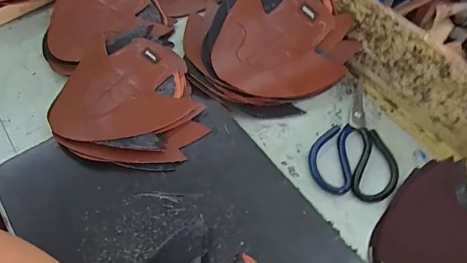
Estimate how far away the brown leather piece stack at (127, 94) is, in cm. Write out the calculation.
Opposite edges: (50, 108), (204, 108)
True size ≈ 20.5 cm
Size in the image = 204 - 50 = 154 px
Focal length ≈ 390 px
Depth = focal length × true size / size in the image = 390 × 20.5 / 154 = 51.9 cm
